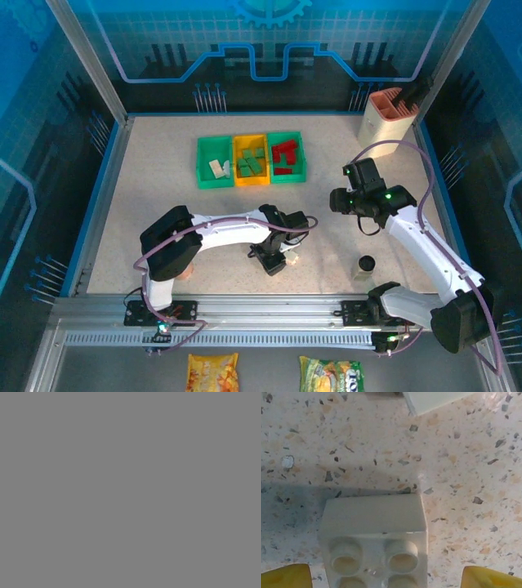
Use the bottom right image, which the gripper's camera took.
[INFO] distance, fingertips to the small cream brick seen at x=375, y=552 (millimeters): 12
